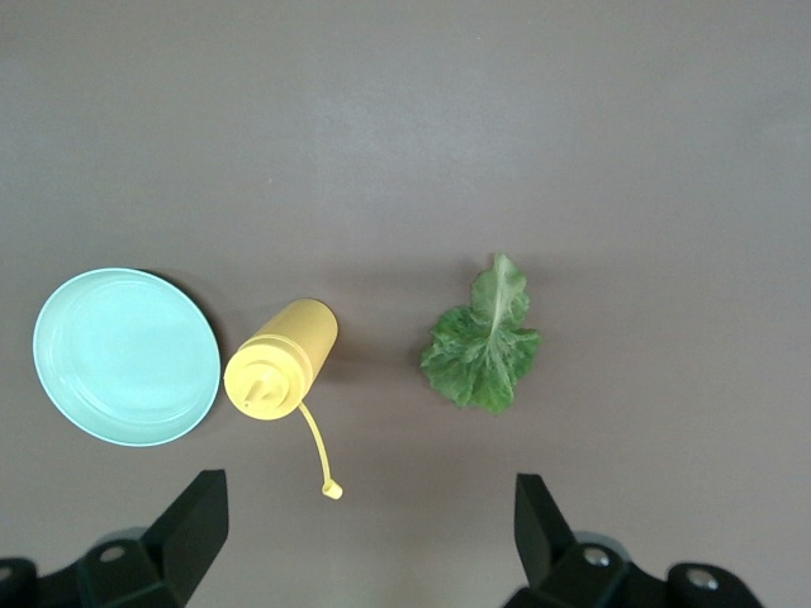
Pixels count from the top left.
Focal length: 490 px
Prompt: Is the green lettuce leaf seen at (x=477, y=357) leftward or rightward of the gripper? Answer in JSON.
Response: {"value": "right"}

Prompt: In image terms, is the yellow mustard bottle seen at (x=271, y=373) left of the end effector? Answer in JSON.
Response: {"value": true}

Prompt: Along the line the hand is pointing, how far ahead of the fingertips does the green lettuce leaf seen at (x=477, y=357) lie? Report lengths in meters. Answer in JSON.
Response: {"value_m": 0.352}

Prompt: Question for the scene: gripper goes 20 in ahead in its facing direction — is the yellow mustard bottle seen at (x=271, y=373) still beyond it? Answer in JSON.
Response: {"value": false}

